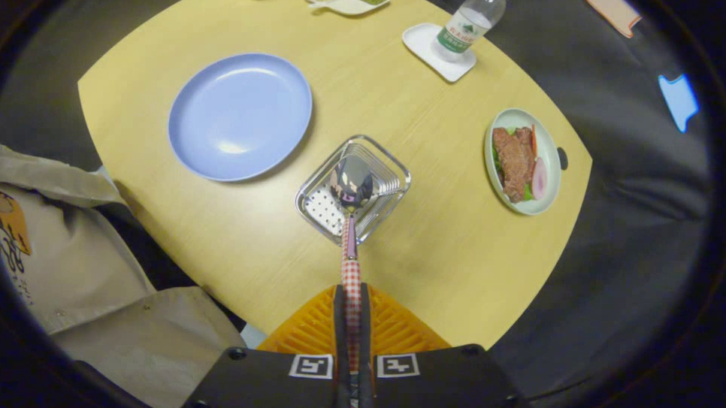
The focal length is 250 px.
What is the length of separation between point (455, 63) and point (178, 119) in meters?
0.483

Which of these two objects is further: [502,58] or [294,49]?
[502,58]

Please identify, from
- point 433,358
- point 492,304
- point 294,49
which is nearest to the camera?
point 433,358

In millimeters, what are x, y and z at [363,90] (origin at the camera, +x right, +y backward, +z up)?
(2, -336, 196)

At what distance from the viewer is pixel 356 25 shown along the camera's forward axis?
0.337 metres

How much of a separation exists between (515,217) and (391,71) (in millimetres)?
354

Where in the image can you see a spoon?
(352, 185)

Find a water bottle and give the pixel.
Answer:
(473,23)

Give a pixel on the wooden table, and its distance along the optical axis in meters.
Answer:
[260, 249], 0.308 meters

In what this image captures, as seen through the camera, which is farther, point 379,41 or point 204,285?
point 379,41

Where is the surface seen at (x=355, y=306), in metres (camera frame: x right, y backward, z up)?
(-0.004, -0.129, -0.067)

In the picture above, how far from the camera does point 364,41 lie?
1.112 feet

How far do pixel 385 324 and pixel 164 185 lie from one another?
0.372 meters

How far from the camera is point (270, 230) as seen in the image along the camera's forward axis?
31.1 centimetres

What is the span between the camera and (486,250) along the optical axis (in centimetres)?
36.0

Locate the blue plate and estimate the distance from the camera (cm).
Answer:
(240, 115), 29.7 cm

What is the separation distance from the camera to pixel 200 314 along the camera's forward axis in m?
0.238

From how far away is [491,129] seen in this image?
0.335 meters

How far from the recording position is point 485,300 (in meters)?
0.358

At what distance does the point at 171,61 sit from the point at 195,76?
15.1 centimetres

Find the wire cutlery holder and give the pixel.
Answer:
(388, 192)

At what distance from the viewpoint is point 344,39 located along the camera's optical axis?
0.333 metres
